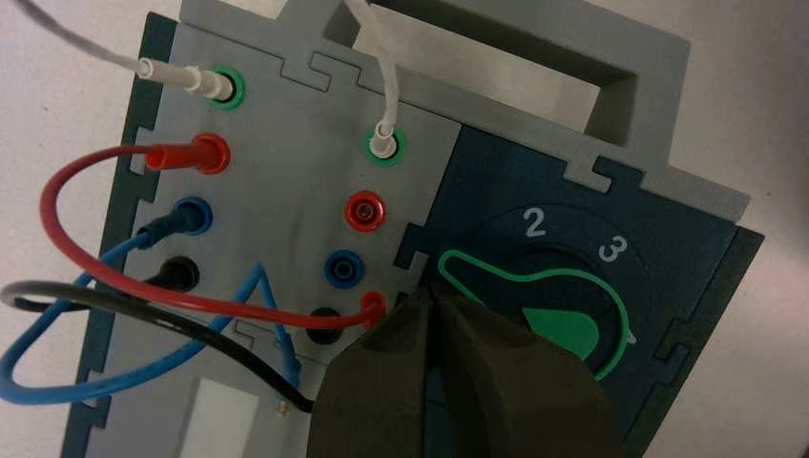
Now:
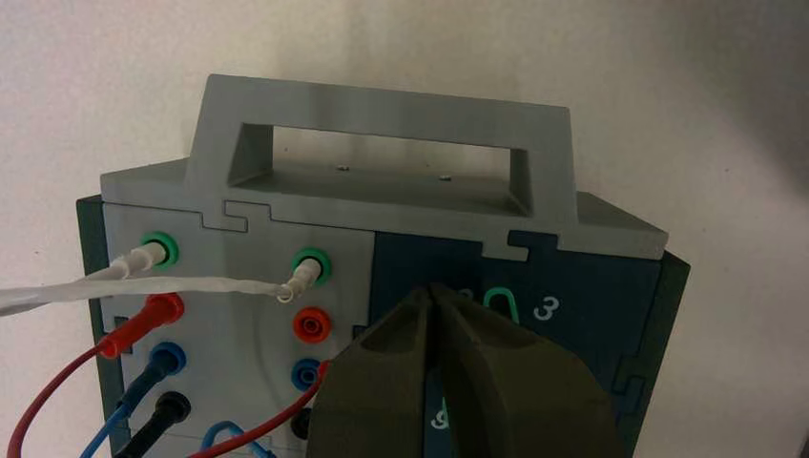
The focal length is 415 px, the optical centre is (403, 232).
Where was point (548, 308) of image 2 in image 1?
[614, 249]
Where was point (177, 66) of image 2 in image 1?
out of view
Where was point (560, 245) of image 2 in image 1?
[643, 184]
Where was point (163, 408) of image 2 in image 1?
[171, 270]
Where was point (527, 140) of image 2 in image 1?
[641, 62]
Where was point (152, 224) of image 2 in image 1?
[225, 57]
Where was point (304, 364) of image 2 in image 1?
[343, 254]
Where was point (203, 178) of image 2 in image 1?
[298, 22]
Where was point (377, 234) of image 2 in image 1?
[463, 127]
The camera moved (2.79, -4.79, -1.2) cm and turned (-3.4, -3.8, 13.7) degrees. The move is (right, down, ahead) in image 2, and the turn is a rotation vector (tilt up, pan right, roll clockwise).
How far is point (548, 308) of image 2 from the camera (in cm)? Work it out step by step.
In image 1: (614, 249)
Lens distortion: small
Corrected for the turn = (614, 249) rotated by (3.4, 3.8, -13.7) degrees = (645, 169)
Shift in y = 169 - 308 = -139 px
Pixels from centre = 169 - 232 = -63 px
Depth = (focal length * move down - pixels from centre * move ahead) / shift = (415 * (-4.79) - (-63) * (-1.2)) / (-139) = (-1987.85 - 75.6) / (-139) = -2063.45 / (-139) = 14.8 cm
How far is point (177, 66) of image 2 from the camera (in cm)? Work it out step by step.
In image 1: out of view, so can't triangulate
Depth by eye ~ 21.5 cm
